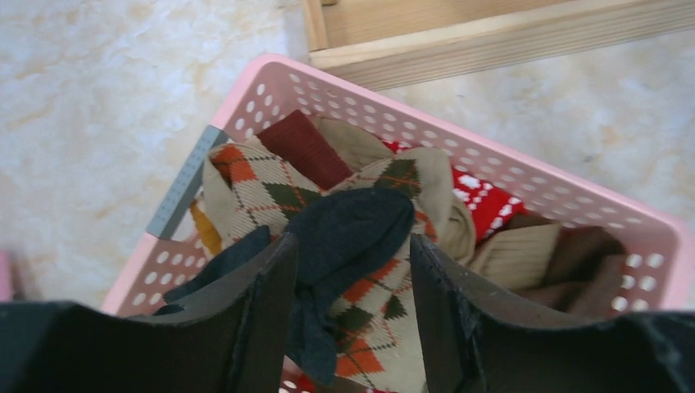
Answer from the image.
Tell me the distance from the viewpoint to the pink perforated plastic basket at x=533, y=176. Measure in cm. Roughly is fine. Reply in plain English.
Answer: 22 cm or so.
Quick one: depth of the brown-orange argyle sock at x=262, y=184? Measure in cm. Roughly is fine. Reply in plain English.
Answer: I'd estimate 22 cm.
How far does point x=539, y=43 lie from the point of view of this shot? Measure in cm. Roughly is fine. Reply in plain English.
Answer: Depth: 29 cm.
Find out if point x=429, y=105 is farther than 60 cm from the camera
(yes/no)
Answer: no
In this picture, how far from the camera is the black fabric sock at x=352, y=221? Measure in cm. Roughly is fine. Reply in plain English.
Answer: About 21 cm from the camera.
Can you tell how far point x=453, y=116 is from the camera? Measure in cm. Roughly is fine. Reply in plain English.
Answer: 31 cm.
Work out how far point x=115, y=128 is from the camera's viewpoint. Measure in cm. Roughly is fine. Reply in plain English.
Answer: It's about 33 cm away.
